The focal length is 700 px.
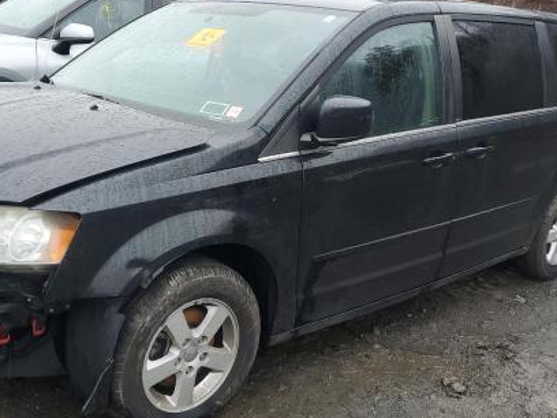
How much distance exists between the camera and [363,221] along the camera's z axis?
328 cm

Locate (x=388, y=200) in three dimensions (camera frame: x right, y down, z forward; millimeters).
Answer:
(519, -43, 3373)

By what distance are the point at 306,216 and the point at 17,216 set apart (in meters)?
1.23

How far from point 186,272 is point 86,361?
1.60 feet

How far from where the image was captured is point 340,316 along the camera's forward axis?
3.40m

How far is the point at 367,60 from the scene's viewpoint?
3299 mm

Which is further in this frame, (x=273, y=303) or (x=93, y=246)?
(x=273, y=303)

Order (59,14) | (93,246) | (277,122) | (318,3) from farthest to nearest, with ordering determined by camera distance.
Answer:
(59,14) > (318,3) > (277,122) > (93,246)

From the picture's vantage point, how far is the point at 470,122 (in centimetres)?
378

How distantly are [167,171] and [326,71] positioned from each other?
926 millimetres

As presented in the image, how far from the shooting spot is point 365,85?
329 centimetres

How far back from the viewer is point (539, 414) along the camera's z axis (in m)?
3.36

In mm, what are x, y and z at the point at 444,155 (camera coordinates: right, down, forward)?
(833, -273, 3602)

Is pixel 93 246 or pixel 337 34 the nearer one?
pixel 93 246

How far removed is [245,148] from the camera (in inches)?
110

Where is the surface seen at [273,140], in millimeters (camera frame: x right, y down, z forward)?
(-21, -284, 2883)

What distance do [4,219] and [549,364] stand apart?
294 cm

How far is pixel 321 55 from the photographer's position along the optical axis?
10.1 feet

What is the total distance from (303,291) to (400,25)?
1.40 m

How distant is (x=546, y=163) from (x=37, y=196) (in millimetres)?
3263

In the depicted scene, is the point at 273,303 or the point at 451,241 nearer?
the point at 273,303

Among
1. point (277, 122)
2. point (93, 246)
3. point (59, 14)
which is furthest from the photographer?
point (59, 14)

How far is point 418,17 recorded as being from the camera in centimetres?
358
